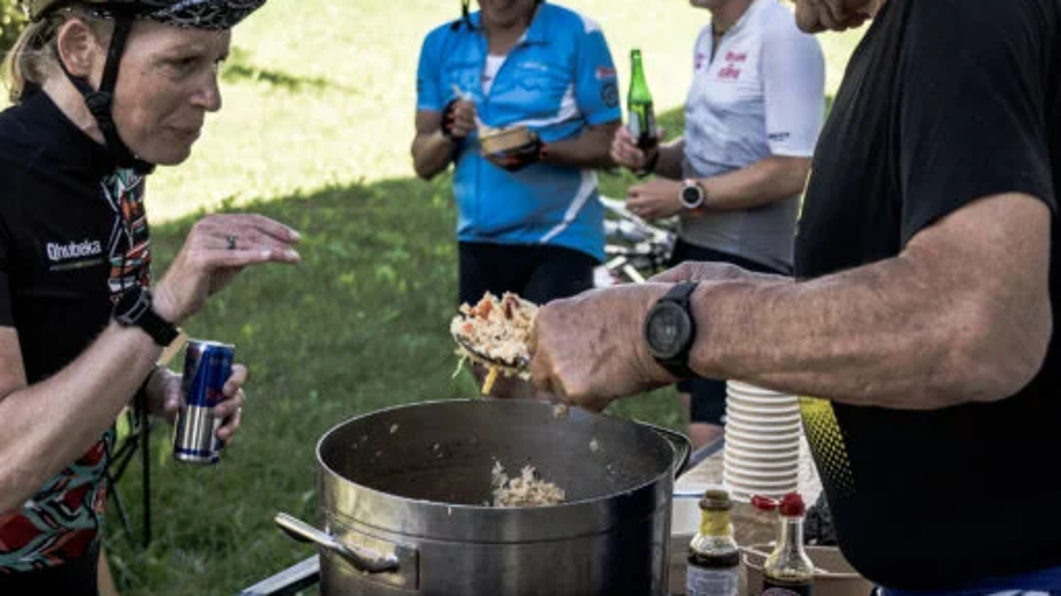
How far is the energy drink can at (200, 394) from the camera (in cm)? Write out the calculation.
Endpoints: (212, 340), (194, 464)
Physical size ~ 20.3 cm
Apparent size = sqrt((212 - 194)**2 + (464 - 340)**2) = 125 px
Focal length ~ 1800 px
Depth = focal length * physical size / apparent size = 1800 * 20.3 / 125 = 292.3 cm
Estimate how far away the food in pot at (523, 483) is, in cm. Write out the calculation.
Endpoints: (491, 489), (565, 492)
Physical size ~ 10.8 cm
Apparent size = sqrt((565 - 491)**2 + (492 - 489)**2) = 74 px
Depth = focal length * physical size / apparent size = 1800 * 10.8 / 74 = 262.7 cm
